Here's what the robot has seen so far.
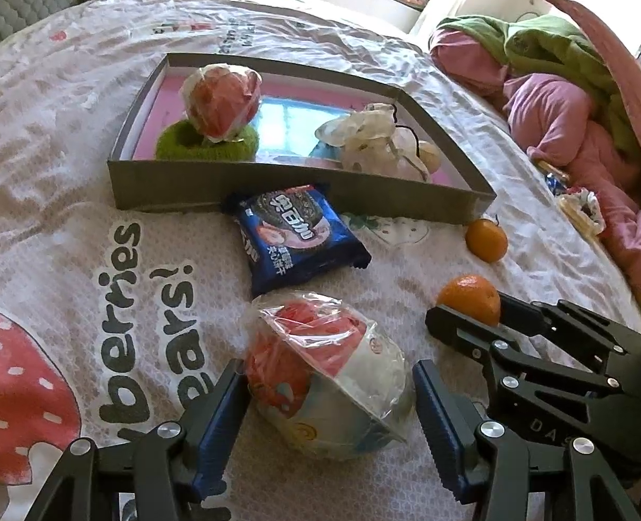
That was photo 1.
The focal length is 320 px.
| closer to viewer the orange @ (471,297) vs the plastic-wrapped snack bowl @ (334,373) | the plastic-wrapped snack bowl |
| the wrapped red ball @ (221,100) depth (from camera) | 18 cm |
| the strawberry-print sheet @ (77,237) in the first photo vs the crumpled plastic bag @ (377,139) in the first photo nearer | the strawberry-print sheet |
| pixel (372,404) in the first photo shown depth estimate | 9 cm |
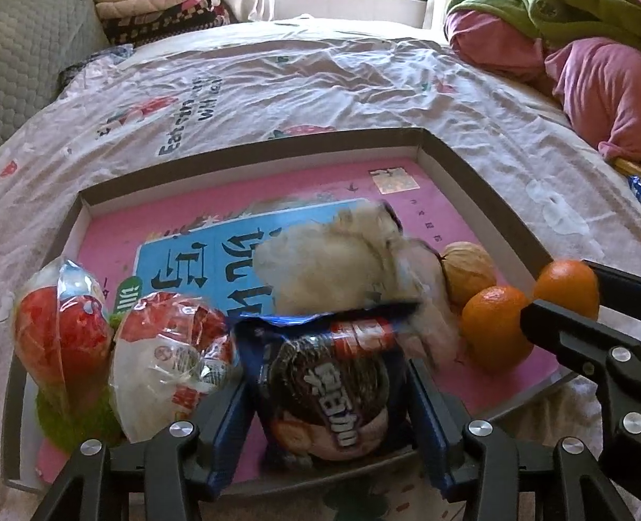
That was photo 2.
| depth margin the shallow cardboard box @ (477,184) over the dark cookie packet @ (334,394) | 12 cm |
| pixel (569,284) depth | 10 cm |
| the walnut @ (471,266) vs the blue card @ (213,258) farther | the blue card |
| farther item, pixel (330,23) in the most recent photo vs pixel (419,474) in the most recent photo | pixel (330,23) in the most recent photo |
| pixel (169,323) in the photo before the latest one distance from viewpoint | 14 cm |
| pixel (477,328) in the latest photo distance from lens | 13 cm |
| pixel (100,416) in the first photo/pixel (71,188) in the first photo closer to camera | pixel (100,416) in the first photo |
